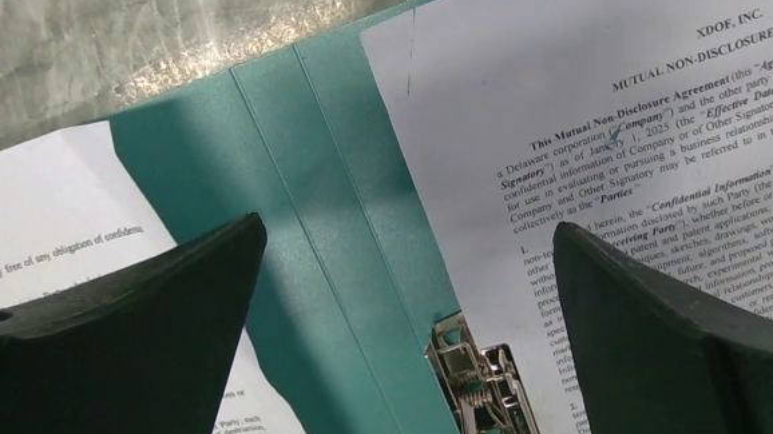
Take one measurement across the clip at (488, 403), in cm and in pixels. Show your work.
Physical size ≈ 2.7 cm
Edges: (455, 415), (524, 392)
Size in pixels = √((524 − 455)² + (415 − 392)²) = 73 px
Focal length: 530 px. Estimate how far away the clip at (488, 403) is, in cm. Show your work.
Distance = focal length × physical size / size in pixels = 530 × 2.7 / 73 = 19.6 cm
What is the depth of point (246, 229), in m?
0.138
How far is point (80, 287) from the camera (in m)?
0.092
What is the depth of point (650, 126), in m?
0.167
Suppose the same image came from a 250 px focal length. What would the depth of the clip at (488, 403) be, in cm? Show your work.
Distance = focal length × physical size / size in pixels = 250 × 2.7 / 73 = 9.2 cm
